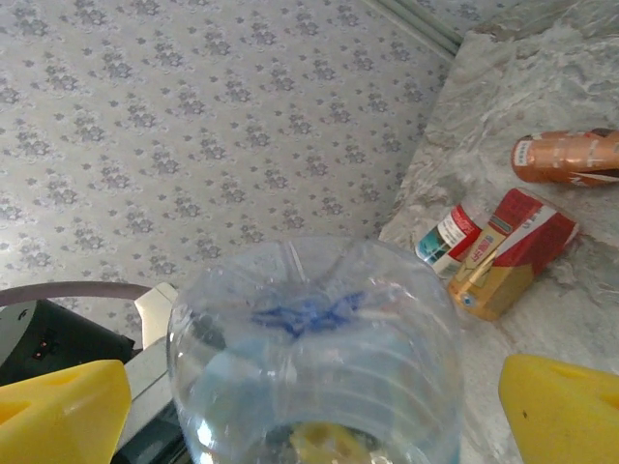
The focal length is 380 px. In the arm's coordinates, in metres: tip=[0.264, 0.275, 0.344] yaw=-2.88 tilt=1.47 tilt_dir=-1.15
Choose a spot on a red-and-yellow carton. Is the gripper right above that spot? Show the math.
Red-and-yellow carton: at (508, 253)
Going straight down, the gripper lands: right of the picture
Error right in the picture ≈ -0.036 m
Error up in the picture ≈ 0.243 m
Picture right, in the arm's axes = (cos(yaw), sin(yaw)) = (cos(-2.88), sin(-2.88)) = (-0.966, -0.259)
Picture up, in the arm's axes = (-sin(yaw), cos(yaw)) = (0.259, -0.966)
Move = error right × picture right + error up × picture up = -0.036 × (-0.966, -0.259) + 0.243 × (0.259, -0.966) = (0.098, -0.225) m
Goal = tip + move = (0.264, 0.275) + (0.098, -0.225) = (0.362, 0.050) m
Length of the move = √(0.098² + (-0.225)²) = 0.245 m
Lined up (within 0.02 m)? 0.245 ≥ 0.02, so no
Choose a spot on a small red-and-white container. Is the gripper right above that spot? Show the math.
Small red-and-white container: at (446, 236)
Going straight down, the gripper lands: right of the picture
Error right in the picture ≈ -0.086 m
Error up in the picture ≈ 0.326 m
Picture right, in the arm's axes = (cos(yaw), sin(yaw)) = (cos(-2.88), sin(-2.88)) = (-0.966, -0.259)
Picture up, in the arm's axes = (-sin(yaw), cos(yaw)) = (0.259, -0.966)
Move = error right × picture right + error up × picture up = -0.086 × (-0.966, -0.259) + 0.326 × (0.259, -0.966) = (0.168, -0.293) m
Goal = tip + move = (0.264, 0.275) + (0.168, -0.293) = (0.432, -0.018) m
Length of the move = √(0.168² + (-0.293)²) = 0.338 m
Lined up (within 0.02 m)? 0.338 ≥ 0.02, so no
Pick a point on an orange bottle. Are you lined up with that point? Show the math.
Orange bottle: at (566, 157)
Going straight down, the gripper lands: right of the picture
Error right in the picture ≈ 0.064 m (measured parallel to the ground, though from here the point appears left of the landing spot)
Error up in the picture ≈ 0.289 m
Picture right, in the arm's axes = (cos(yaw), sin(yaw)) = (cos(-2.88), sin(-2.88)) = (-0.966, -0.259)
Picture up, in the arm's axes = (-sin(yaw), cos(yaw)) = (0.259, -0.966)
Move = error right × picture right + error up × picture up = 0.064 × (-0.966, -0.259) + 0.289 × (0.259, -0.966) = (0.013, -0.296) m
Goal = tip + move = (0.264, 0.275) + (0.013, -0.296) = (0.277, -0.021) m
Length of the move = √(0.013² + (-0.296)²) = 0.296 m
Lined up (within 0.02 m)? 0.296 ≥ 0.02, so no
